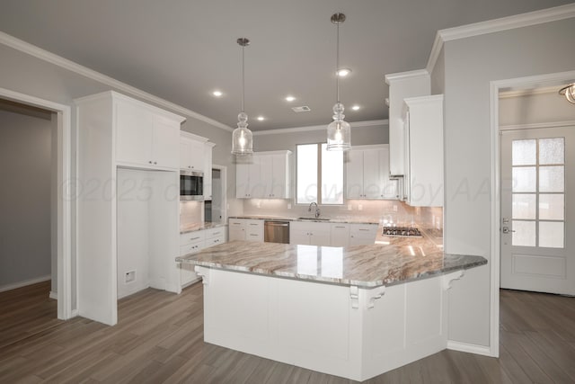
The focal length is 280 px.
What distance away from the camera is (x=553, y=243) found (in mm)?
3877

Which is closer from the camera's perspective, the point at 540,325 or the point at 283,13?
the point at 283,13

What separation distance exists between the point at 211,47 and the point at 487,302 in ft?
11.5

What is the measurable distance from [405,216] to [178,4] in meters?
4.99

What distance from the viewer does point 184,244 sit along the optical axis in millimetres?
4250

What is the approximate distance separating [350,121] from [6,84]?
5.07 metres

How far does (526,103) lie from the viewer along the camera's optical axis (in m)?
4.00

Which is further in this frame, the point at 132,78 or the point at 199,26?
the point at 132,78

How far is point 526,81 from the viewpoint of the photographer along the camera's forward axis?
235 cm

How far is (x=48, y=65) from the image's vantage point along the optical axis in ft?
9.84

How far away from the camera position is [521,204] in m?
4.02

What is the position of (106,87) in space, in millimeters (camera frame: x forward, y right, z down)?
(3600, -2328, -1340)

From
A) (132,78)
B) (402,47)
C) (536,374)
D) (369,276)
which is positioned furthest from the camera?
(132,78)

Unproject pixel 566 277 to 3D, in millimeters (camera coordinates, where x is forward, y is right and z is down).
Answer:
(3828, 3815, 1167)

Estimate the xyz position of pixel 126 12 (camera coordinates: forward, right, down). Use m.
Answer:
(2.28, -1.31, -1.46)

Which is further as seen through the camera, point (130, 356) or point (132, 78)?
point (132, 78)

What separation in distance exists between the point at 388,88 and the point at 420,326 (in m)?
3.03

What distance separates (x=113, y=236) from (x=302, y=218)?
3588 millimetres

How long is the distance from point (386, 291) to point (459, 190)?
116 cm

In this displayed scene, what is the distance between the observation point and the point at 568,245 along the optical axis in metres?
3.82

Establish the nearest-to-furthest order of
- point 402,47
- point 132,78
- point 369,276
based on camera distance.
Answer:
point 369,276, point 402,47, point 132,78

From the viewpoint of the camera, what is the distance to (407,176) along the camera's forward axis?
298 centimetres

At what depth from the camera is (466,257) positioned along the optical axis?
2439mm
